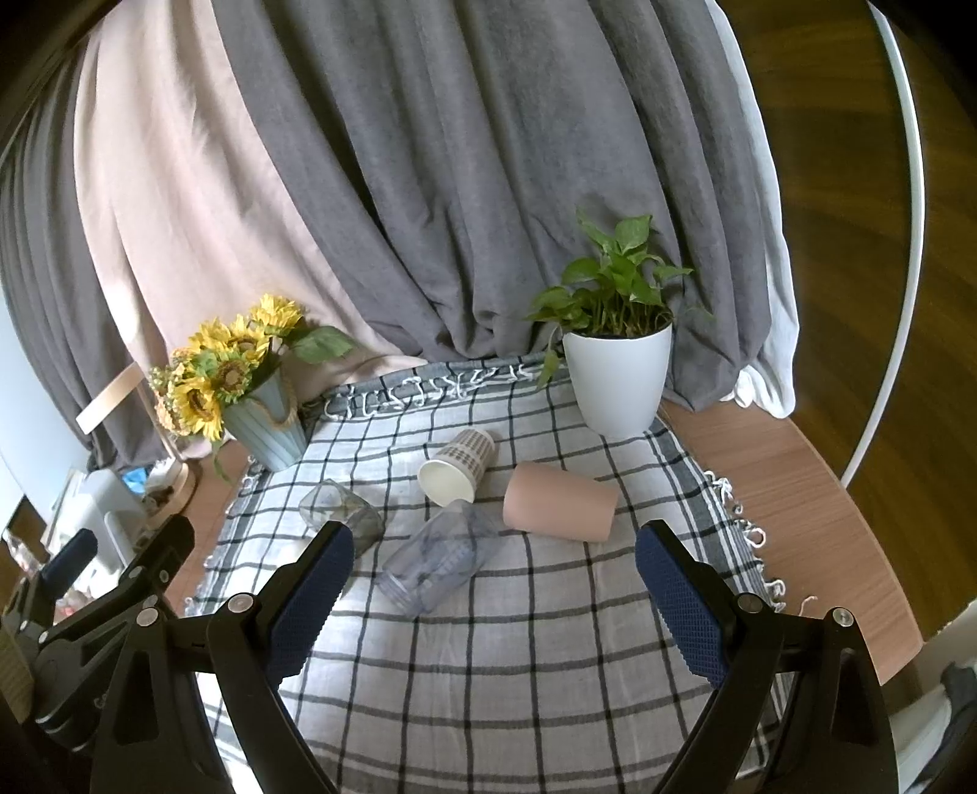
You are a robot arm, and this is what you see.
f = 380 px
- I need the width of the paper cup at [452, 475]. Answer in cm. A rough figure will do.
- About 6 cm.
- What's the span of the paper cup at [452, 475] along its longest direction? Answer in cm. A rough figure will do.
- About 10 cm.
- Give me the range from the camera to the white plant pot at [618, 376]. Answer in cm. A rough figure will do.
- About 41 cm.
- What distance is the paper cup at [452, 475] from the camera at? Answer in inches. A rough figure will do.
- About 16 in.
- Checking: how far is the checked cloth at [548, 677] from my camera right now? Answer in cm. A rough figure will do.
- About 26 cm.
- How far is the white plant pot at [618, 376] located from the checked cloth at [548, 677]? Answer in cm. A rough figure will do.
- About 32 cm.
